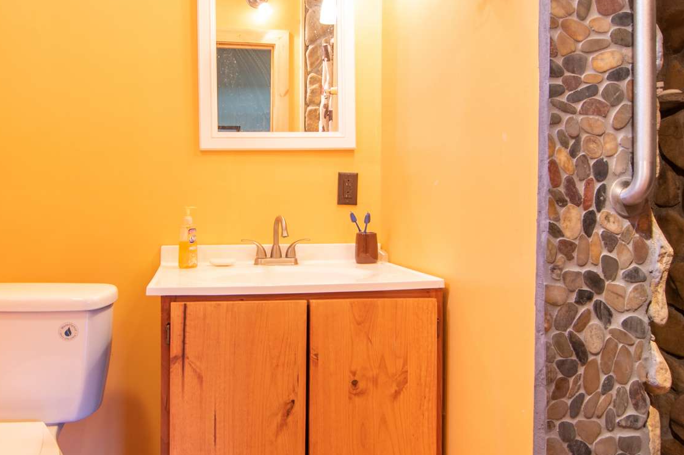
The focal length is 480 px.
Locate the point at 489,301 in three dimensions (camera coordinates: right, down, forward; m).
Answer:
(0.34, 0.17, 1.18)

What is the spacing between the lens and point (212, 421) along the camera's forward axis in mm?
1230

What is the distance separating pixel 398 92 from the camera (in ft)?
5.47

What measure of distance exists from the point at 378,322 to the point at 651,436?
1.95ft

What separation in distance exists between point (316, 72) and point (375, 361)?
1024 mm

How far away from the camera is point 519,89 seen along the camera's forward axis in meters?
1.04

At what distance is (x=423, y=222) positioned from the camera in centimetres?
151

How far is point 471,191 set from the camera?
1.24 meters

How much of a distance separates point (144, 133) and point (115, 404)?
97cm

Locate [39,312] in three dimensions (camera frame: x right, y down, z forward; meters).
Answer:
(-0.84, 0.23, 1.24)

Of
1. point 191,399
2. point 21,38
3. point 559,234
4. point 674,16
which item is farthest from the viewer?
point 674,16

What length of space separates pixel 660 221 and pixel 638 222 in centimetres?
97

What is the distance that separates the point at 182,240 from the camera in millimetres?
1579

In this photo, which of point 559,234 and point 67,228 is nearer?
point 559,234

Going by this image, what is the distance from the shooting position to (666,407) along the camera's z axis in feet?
6.06

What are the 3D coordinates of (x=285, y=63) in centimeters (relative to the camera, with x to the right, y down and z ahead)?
(-21, -60, 168)

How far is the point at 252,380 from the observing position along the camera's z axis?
1.25 m

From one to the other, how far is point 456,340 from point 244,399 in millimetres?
581

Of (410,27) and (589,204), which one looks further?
(410,27)

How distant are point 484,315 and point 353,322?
32cm

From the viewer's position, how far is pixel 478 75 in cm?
119

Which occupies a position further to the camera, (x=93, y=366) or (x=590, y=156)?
(x=93, y=366)

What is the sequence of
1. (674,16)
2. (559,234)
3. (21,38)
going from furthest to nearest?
1. (674,16)
2. (21,38)
3. (559,234)
